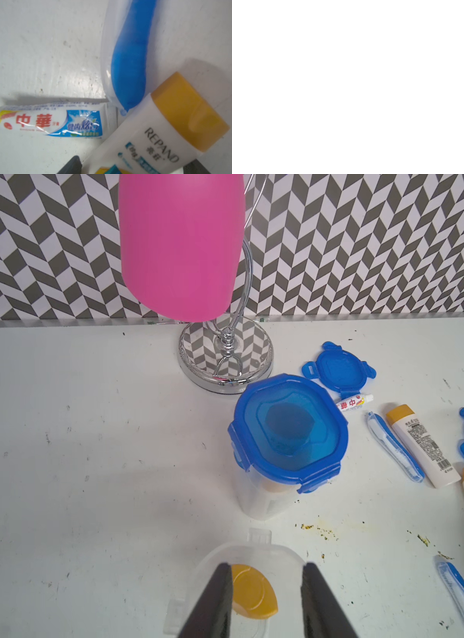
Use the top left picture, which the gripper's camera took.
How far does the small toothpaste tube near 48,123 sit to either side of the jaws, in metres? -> Left 0.056 metres
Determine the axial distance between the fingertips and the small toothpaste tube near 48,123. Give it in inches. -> 0.4 inches
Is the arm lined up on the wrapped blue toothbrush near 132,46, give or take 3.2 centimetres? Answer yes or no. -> No
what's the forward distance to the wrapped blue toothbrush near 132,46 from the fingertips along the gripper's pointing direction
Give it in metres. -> 0.013 metres
